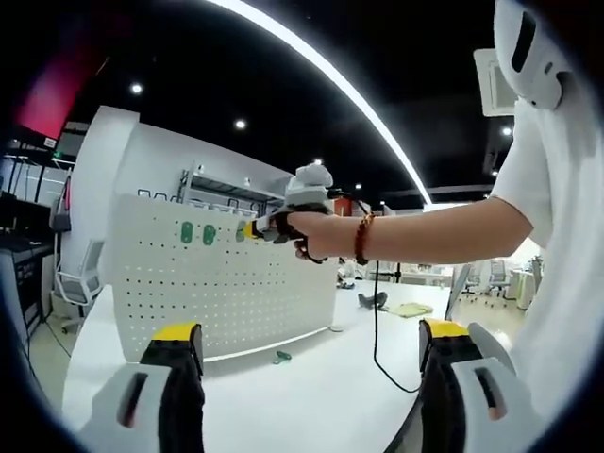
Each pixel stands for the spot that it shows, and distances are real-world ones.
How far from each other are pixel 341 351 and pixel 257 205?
3.073 metres

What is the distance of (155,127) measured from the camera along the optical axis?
1.955m

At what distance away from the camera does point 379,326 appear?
2.413 feet

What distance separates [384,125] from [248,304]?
2406 millimetres

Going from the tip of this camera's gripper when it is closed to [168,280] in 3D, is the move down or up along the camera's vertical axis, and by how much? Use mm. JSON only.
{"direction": "down", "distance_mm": 52}

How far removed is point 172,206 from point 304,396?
1.547ft

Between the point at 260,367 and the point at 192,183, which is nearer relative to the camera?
the point at 260,367

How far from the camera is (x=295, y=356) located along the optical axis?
18.76 inches

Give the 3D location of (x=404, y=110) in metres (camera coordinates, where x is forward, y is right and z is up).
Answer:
(2.202, 1.376, 1.701)

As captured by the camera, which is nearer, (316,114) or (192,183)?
(192,183)

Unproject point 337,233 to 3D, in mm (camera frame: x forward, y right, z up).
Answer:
(246, 38, -3)

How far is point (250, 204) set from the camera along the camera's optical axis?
3.234 meters

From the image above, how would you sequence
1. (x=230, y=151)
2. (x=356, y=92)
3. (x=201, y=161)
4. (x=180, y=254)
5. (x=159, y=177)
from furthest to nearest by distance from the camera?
(x=230, y=151) > (x=201, y=161) > (x=159, y=177) > (x=356, y=92) > (x=180, y=254)

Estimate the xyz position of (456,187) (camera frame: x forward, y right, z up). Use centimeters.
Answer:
(404.3, 388.7, 114.2)

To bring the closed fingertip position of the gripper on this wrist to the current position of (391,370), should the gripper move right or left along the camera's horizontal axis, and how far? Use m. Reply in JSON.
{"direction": "right", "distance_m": 0.218}

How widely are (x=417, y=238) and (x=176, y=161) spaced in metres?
3.033

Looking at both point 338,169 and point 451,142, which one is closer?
point 451,142

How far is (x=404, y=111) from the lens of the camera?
2222mm

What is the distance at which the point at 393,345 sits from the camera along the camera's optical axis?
0.531 meters

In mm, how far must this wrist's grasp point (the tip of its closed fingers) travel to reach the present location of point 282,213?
206

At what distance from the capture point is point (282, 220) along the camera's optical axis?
12.43 inches

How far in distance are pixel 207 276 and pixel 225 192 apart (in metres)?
2.607

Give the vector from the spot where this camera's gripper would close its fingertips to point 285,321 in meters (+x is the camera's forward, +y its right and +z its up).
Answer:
(0.437, -0.063, -0.224)

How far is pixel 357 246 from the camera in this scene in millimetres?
230

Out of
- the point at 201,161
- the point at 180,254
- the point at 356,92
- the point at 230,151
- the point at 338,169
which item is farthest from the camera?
the point at 338,169

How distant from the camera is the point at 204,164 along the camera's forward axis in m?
2.609

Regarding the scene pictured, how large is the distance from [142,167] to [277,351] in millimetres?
2814
